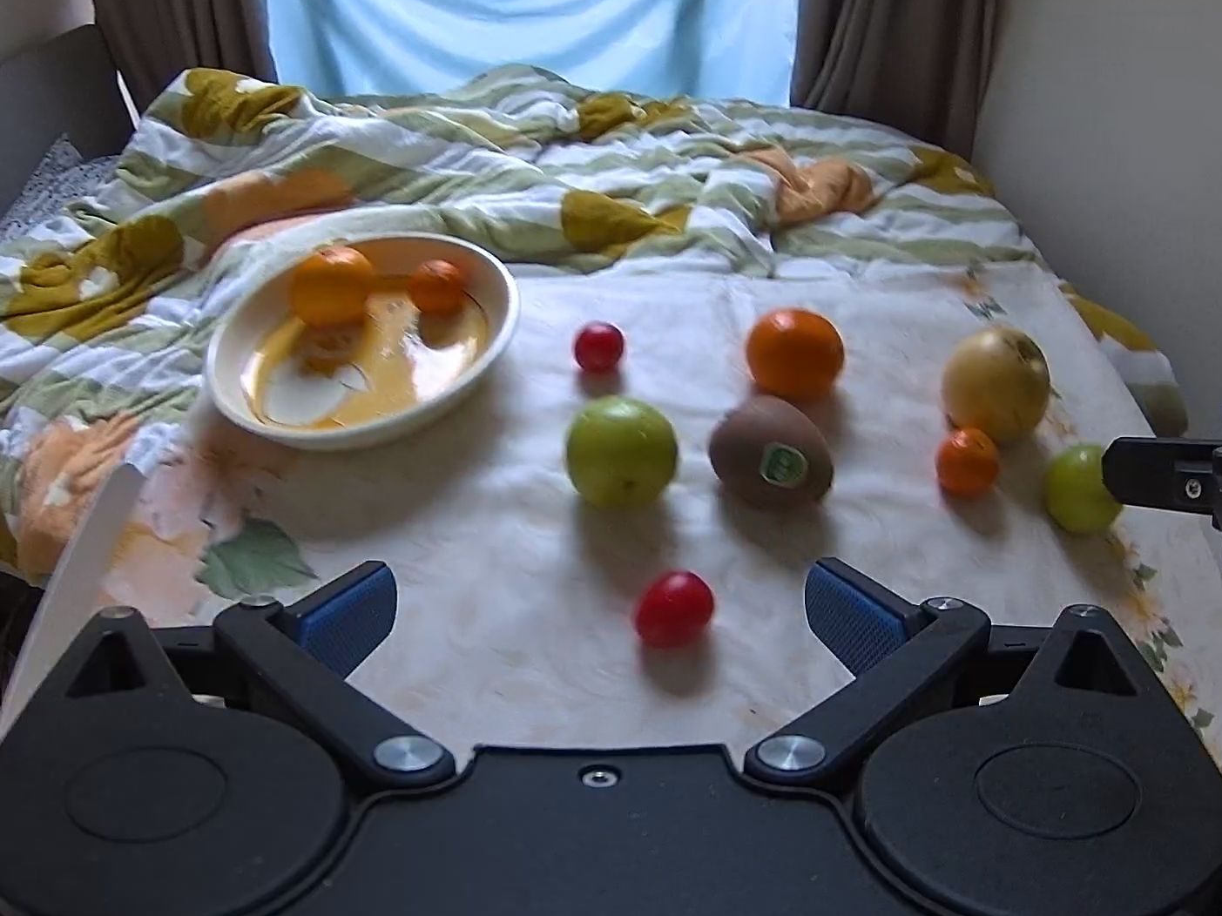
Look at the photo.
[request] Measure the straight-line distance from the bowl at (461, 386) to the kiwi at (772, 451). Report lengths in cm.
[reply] Somewhere around 15.4 cm.
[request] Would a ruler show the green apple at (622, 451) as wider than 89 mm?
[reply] No
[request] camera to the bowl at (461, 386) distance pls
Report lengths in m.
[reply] I'd say 0.321 m.
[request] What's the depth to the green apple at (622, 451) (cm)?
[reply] 28.5 cm.
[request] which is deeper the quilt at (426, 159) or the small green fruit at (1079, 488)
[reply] I think the quilt.
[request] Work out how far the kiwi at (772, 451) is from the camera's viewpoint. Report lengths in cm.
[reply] Estimated at 28.7 cm.
